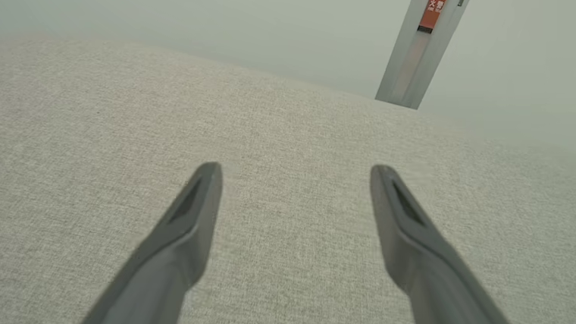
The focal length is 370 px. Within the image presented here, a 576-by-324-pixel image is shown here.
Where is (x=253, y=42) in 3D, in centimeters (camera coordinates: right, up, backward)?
(-6.9, 24.0, -73.3)

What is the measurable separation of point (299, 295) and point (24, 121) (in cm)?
25.0

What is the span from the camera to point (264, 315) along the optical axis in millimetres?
200

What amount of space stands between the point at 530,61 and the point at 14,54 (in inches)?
33.24

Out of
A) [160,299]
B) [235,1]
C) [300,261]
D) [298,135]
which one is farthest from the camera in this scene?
[235,1]

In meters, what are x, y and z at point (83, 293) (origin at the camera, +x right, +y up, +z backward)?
(-0.106, -0.068, -0.189)

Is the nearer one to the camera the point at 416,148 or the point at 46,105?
the point at 46,105

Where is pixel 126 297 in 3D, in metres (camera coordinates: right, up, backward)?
(-0.029, -0.024, -0.065)

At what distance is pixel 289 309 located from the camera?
0.206 m

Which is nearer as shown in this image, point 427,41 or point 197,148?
point 197,148

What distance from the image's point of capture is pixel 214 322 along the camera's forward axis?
0.630 ft

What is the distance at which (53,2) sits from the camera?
2.334ft

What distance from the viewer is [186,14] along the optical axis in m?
0.711

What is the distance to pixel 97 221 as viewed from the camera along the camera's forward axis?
0.733 ft

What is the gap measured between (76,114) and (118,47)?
175 millimetres

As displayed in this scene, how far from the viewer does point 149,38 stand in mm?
739

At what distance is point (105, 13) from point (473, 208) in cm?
74.1

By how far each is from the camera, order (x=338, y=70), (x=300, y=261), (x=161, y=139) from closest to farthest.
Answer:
(x=300, y=261)
(x=161, y=139)
(x=338, y=70)

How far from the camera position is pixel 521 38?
69.0 cm

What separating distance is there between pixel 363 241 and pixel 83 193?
18.8cm

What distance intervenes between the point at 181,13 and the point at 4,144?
1.742 feet

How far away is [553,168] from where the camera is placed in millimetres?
412

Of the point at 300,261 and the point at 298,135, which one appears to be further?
the point at 298,135
